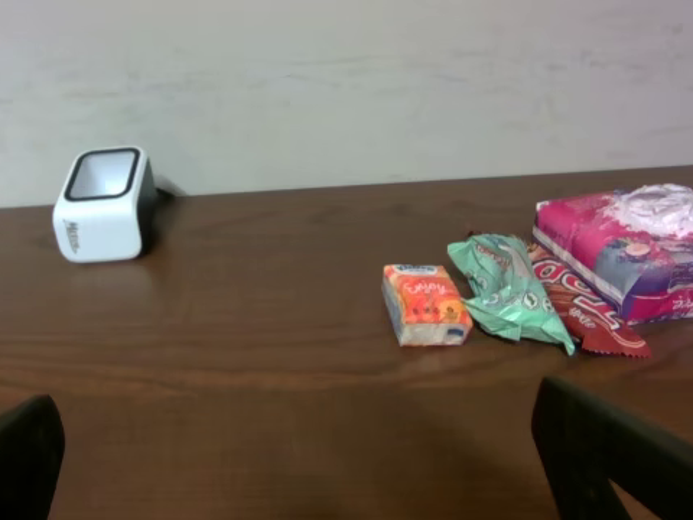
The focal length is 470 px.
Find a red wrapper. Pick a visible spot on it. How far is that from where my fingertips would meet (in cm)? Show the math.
Where the fingertips would meet: pixel (285, 430), depth ≈ 9.5 cm
Red wrapper: pixel (594, 322), depth ≈ 32.6 cm
Ahead = object depth - fingertip depth = 32.6 - 9.5 = 23.1 cm
Right of the fingertips ≈ 21.6 cm
Down from the fingertips ≈ 1.1 cm
Total distance = √(ahead² + right² + down²) = √(23.1² + 21.6² + 1.1²) = 31.6 cm
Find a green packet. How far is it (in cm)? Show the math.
Pixel: (510, 308)
Edge pixels: (474, 318), (540, 285)
Apparent size = √((540 - 474)² + (318 - 285)²) = 74 px
Physical size ≈ 5.4 cm
Distance = focal length × physical size / apparent size = 470 × 5.4 / 74 = 34.3 cm
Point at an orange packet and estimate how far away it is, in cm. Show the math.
Pixel: (429, 317)
Edge pixels: (387, 305), (462, 305)
Apparent size = 462 - 387 = 75 px
Physical size ≈ 5.5 cm
Distance = focal length × physical size / apparent size = 470 × 5.5 / 75 = 34.5 cm
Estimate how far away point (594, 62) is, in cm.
52.7
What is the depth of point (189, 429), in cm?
30.4
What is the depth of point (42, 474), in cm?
8.7
